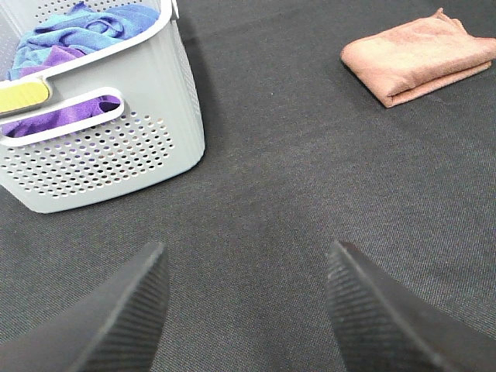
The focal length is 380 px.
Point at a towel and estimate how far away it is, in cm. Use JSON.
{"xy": [418, 56], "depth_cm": 52.3}
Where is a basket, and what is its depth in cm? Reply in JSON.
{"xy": [116, 146], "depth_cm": 40.1}
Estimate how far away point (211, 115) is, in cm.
54.0
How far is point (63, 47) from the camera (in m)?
0.515
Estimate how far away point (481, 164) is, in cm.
42.0
